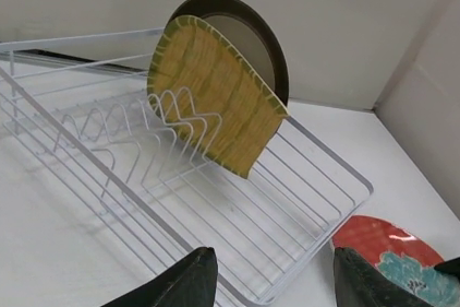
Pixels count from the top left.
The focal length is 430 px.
Suppose the dish rack located at (152,190) gets bumped rightward in the photo. Does that move it toward the centre?
yes
Which side edge of the frame is the dish rack located at (152,190) farthest from: left or right?
right
